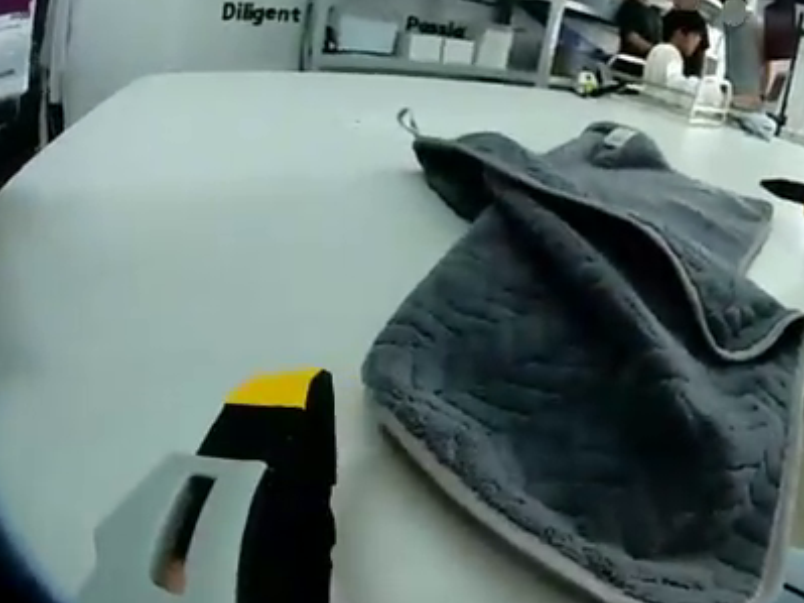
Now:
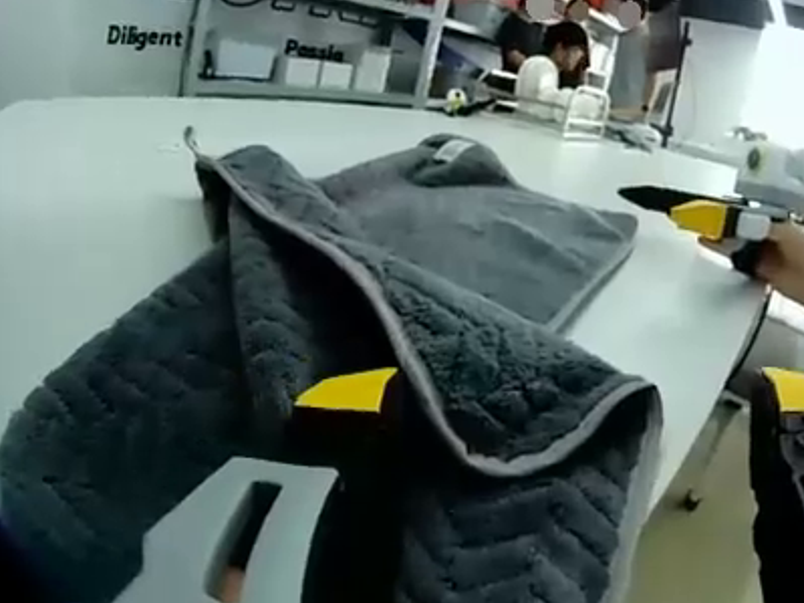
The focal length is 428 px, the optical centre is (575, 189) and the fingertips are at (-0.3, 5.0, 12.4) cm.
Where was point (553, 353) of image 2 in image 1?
[752, 291]
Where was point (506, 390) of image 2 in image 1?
[733, 308]
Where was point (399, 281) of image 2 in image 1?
[674, 238]
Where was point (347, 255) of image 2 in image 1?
[637, 220]
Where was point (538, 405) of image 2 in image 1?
[744, 322]
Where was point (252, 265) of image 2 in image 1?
[554, 226]
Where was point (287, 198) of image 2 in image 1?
[545, 178]
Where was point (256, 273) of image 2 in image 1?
[561, 231]
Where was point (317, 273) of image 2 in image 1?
[608, 233]
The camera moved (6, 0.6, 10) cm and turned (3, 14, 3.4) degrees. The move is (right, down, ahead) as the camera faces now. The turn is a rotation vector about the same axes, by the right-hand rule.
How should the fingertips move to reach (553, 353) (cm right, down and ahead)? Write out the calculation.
Match in image 1: (752, 291)
Lens distortion: too large to triangulate
Estimated depth ≈ 16.0 cm
Right of the camera ≈ -0.9 cm
Down from the camera ≈ 6.5 cm
Offset = (right, down, depth) − fingertips = (-0.9, 6.5, 16.0) − (-0.3, 5.0, 12.4) = (-0.6, 1.5, 3.6) cm
Would closing now pinch that exact spot? no
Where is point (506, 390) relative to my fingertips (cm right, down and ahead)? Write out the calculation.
Match in image 1: (733, 308)
Lens distortion: too large to triangulate
Estimated depth ≈ 13.4 cm
Right of the camera ≈ -2.4 cm
Down from the camera ≈ 6.9 cm
Offset = (right, down, depth) − fingertips = (-2.4, 6.9, 13.4) − (-0.3, 5.0, 12.4) = (-2.1, 1.9, 1.0) cm
Would closing now pinch that exact spot? no
